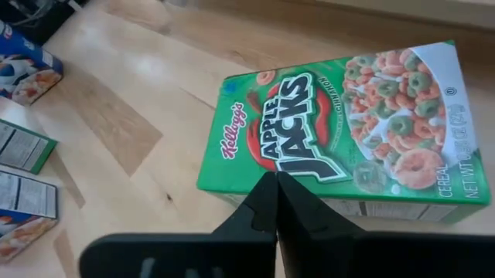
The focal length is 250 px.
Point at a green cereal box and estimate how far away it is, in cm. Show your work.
Position in the image: (354, 123)
Opposite edges: (200, 170), (472, 128)
Apparent size = sqrt((472 - 200)^2 + (170 - 128)^2) = 275 px
True size: about 11.0 cm
Depth = focal length * true size / apparent size = 250 * 11.0 / 275 = 10.0 cm
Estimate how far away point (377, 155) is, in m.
0.092
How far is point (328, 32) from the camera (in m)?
0.190
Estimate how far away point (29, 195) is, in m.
0.216
